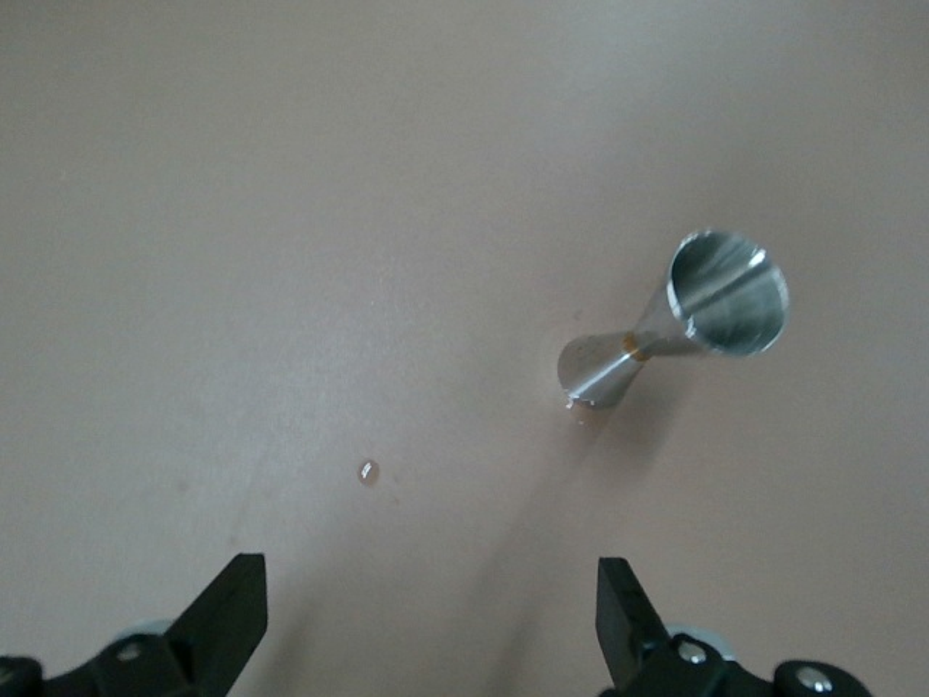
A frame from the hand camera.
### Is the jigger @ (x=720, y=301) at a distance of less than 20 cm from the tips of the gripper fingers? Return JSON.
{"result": true}

